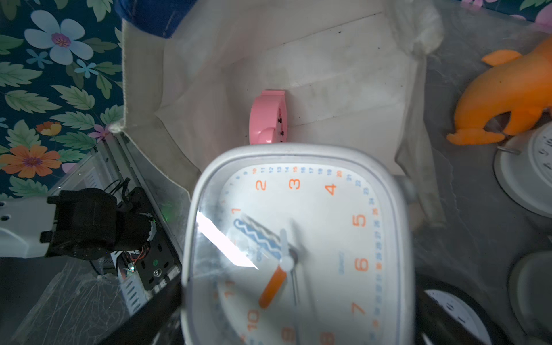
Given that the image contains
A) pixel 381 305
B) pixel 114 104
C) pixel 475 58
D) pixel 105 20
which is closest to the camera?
pixel 381 305

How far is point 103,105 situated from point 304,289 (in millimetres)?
665

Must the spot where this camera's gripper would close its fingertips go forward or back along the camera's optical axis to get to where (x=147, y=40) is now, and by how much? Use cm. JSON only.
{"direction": "forward", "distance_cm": 2.6}

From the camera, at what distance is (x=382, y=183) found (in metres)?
0.073

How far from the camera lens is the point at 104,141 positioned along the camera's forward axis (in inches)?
21.23

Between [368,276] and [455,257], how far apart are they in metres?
0.285

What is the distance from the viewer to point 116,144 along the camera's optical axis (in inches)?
20.58

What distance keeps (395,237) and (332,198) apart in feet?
0.083

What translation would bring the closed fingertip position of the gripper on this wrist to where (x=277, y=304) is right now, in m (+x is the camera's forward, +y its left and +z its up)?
(-0.018, 0.003, -0.001)

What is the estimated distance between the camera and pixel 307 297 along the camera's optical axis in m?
0.076

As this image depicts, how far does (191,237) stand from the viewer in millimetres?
84

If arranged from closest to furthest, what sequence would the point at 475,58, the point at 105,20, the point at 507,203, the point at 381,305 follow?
1. the point at 381,305
2. the point at 507,203
3. the point at 475,58
4. the point at 105,20

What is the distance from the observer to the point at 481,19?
14.41 inches

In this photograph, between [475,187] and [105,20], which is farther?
[105,20]

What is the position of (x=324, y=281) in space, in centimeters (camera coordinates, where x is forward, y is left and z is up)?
(7.6, -1.6, -4.1)

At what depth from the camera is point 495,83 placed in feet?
0.845

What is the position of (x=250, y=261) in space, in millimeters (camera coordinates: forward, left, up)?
(81, 14, -37)

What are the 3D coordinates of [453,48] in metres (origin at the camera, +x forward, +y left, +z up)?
(0.360, -0.317, 0.209)

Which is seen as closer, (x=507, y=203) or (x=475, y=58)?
(x=507, y=203)

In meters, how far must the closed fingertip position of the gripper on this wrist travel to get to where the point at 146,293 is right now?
0.404

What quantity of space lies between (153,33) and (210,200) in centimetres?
10.2

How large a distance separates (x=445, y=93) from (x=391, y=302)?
15.59 inches

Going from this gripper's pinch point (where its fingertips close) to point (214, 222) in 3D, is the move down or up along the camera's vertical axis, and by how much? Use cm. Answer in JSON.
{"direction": "up", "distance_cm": 2.8}

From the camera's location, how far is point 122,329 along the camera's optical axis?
0.172 ft

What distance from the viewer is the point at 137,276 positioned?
1.225ft

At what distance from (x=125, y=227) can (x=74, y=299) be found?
22.4 centimetres

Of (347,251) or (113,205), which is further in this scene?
(113,205)
